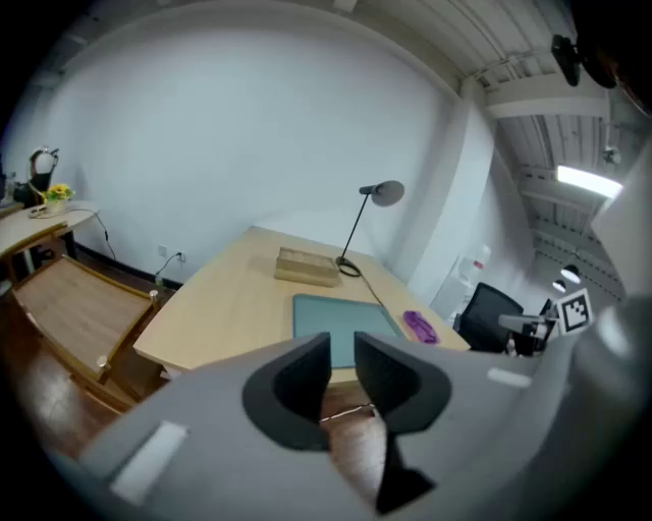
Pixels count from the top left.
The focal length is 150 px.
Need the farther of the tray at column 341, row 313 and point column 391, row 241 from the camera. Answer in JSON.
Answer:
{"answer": "point column 391, row 241"}
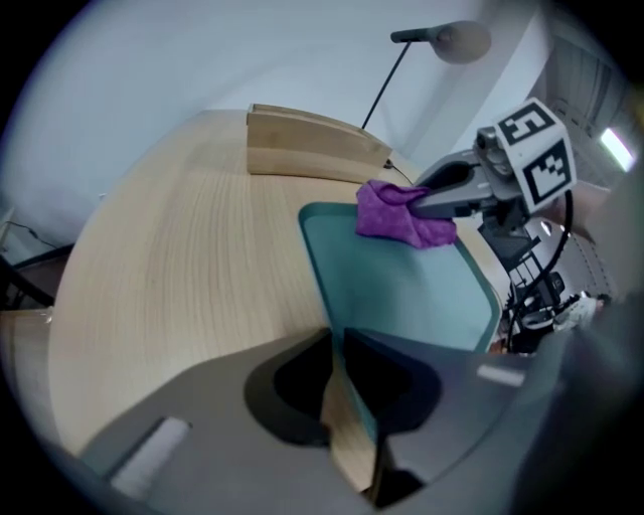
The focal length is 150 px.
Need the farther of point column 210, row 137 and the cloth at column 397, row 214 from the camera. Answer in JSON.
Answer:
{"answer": "point column 210, row 137"}
